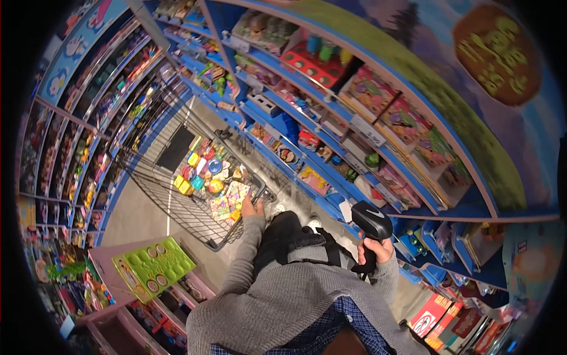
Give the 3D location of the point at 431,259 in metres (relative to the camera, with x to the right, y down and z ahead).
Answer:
(0.651, 0.382, 0.614)

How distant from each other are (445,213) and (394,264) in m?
0.23

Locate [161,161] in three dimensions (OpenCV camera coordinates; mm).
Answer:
(-750, -97, 825)

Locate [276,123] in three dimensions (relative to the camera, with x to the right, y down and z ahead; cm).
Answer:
(-8.6, -26.9, 85.0)

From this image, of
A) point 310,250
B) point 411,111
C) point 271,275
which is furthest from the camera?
point 310,250

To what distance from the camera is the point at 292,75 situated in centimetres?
42.4

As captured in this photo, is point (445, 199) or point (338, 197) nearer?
point (445, 199)

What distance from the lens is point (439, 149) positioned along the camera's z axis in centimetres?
32.2

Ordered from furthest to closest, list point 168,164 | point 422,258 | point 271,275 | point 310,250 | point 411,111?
point 168,164, point 422,258, point 310,250, point 411,111, point 271,275

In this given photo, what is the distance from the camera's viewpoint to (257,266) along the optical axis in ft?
1.46

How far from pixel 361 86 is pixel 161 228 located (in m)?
1.88

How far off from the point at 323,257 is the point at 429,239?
50.4cm

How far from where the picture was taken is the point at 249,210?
558mm

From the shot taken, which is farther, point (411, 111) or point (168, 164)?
point (168, 164)

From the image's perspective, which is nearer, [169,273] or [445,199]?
[445,199]

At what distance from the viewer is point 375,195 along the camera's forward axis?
0.79 m

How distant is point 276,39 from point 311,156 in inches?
20.52

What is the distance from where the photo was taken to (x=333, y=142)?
1.980 feet

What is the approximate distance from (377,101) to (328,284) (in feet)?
1.27

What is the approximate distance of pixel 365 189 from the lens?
0.81m

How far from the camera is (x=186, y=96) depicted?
1553 millimetres

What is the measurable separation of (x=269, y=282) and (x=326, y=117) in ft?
1.81

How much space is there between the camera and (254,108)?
85.7 centimetres
